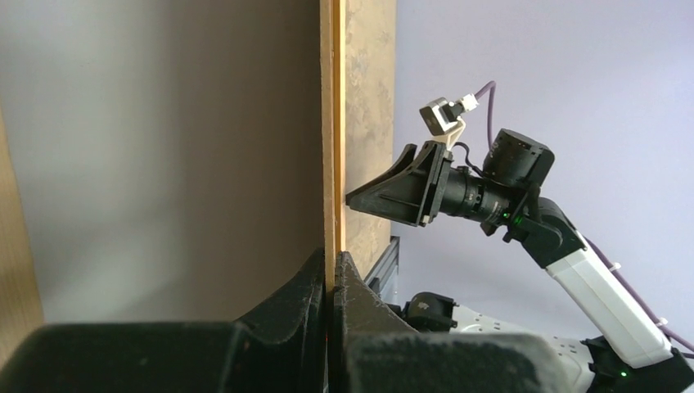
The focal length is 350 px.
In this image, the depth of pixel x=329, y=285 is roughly 10.6 cm.
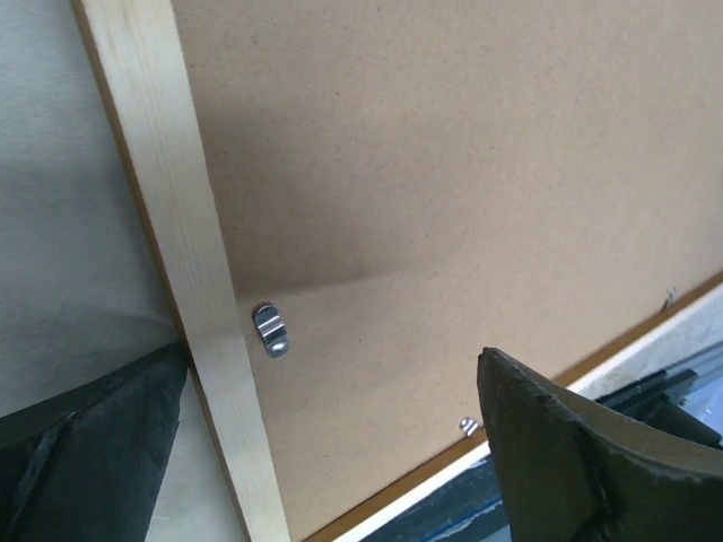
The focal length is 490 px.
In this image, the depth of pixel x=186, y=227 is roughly 12.0 cm.
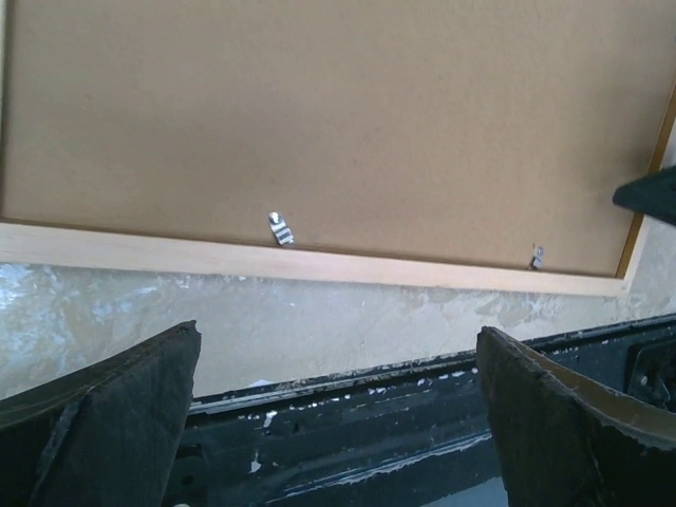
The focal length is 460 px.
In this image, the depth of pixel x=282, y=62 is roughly 21.2 cm.
